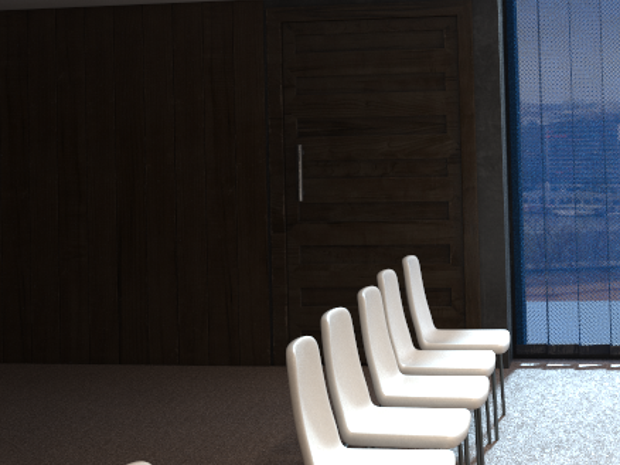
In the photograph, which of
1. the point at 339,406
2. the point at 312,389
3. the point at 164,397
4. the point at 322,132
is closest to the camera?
the point at 312,389

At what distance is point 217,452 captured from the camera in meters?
6.47

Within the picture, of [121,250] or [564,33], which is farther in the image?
[121,250]

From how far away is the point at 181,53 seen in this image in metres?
8.47

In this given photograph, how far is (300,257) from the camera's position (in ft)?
27.8

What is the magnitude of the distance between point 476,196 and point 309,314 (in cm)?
138

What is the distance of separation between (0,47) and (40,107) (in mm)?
517

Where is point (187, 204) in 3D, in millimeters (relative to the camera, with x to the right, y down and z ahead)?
(-828, -196, 8560)

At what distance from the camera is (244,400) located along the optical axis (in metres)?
7.58

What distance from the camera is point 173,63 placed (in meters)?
8.50

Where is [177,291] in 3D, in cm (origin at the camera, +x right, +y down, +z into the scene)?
(-89, 38, 866)

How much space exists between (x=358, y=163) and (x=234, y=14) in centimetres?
132

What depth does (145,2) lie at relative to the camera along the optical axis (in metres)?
8.35

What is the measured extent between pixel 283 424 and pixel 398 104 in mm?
2331

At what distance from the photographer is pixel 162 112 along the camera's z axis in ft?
28.0

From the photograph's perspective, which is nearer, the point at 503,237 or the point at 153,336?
the point at 503,237

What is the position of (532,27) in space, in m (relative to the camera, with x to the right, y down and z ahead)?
(1.49, -1.36, 8.12)

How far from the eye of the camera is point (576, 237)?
8149 mm

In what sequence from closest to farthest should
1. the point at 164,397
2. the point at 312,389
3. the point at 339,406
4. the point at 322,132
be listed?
the point at 312,389 → the point at 339,406 → the point at 164,397 → the point at 322,132

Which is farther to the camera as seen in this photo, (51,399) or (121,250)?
(121,250)

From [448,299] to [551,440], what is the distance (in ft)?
6.38

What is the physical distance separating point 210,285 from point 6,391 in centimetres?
145

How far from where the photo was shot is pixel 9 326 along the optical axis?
8967 millimetres
